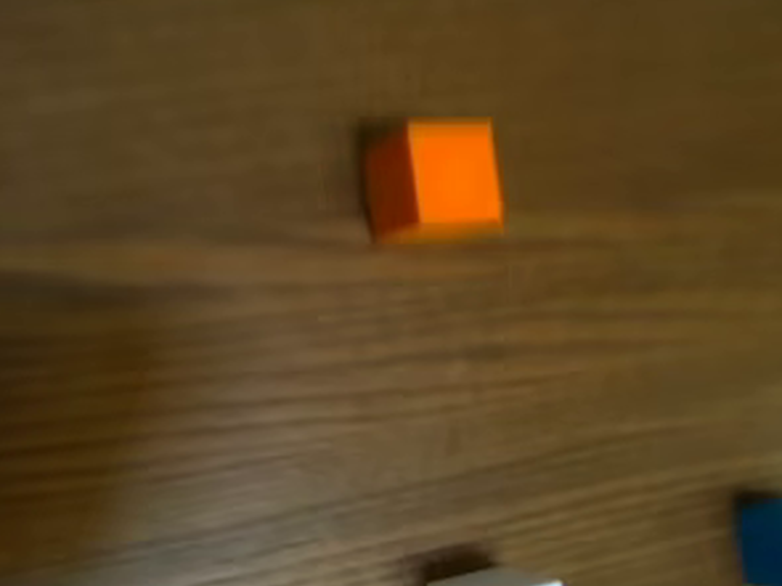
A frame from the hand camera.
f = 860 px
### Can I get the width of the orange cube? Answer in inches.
1.4

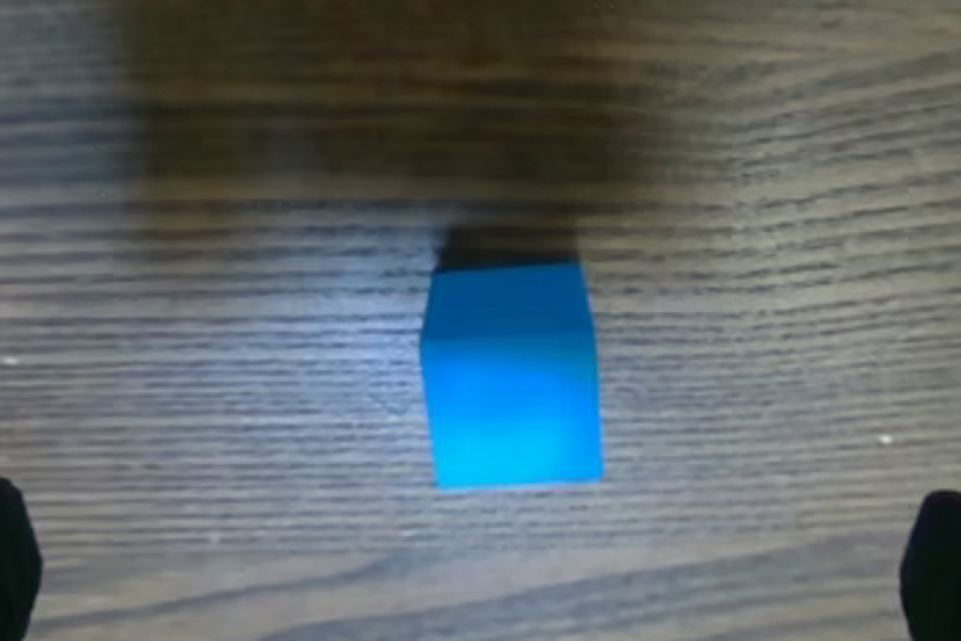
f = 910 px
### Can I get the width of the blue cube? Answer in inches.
1.0

